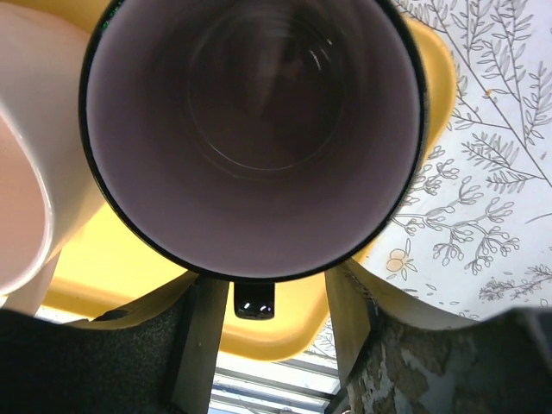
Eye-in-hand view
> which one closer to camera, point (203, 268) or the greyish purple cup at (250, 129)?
point (203, 268)
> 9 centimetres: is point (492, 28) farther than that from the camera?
Yep
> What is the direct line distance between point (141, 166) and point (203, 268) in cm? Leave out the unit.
3.4
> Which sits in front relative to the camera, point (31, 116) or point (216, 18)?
point (31, 116)
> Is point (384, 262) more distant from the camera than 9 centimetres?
Yep
